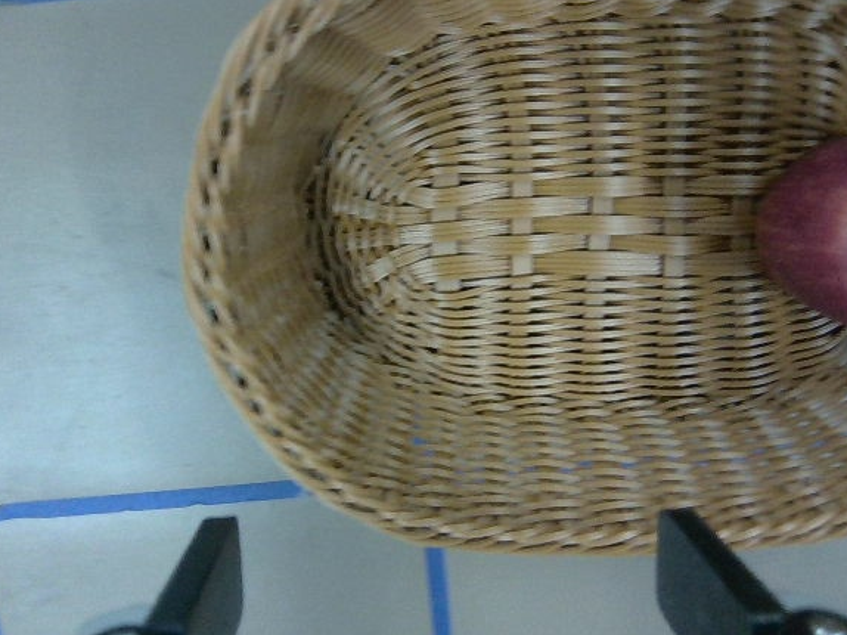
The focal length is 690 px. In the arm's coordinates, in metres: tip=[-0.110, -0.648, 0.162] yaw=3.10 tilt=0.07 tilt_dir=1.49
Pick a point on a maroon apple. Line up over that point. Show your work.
Maroon apple: at (809, 234)
Where the gripper would land: (421, 347)
Gap right in the image ≈ 0.152 m
Gap up in the image ≈ 0.050 m
Image right, in the arm's axes = (cos(yaw), sin(yaw)) = (cos(3.10), sin(3.10)) = (-0.999, 0.042)
Image up, in the arm's axes = (-sin(yaw), cos(yaw)) = (-0.042, -0.999)
Move = gap right * image right + gap up * image up = 0.152 * (-0.999, 0.042) + 0.050 * (-0.042, -0.999) = (-0.154, -0.044) m
New position = tip + move = (-0.110, -0.648) + (-0.154, -0.044) = (-0.264, -0.692) m
Length of the move = sqrt((-0.154)^2 + (-0.044)^2) = 0.160 m
Lined up before moving (within 0.02 m)? 0.160 >= 0.02, so no
